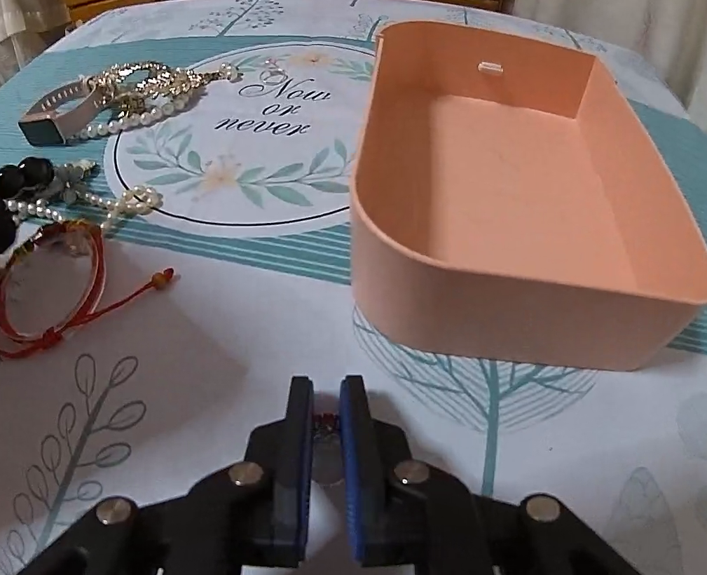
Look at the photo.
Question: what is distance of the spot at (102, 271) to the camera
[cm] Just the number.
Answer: 15.8

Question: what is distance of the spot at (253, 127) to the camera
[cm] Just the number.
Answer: 21.8

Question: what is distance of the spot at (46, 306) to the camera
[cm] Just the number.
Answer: 14.7

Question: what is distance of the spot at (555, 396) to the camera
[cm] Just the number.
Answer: 13.2

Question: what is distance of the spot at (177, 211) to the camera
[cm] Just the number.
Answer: 17.9

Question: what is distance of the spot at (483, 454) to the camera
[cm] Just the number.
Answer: 12.2

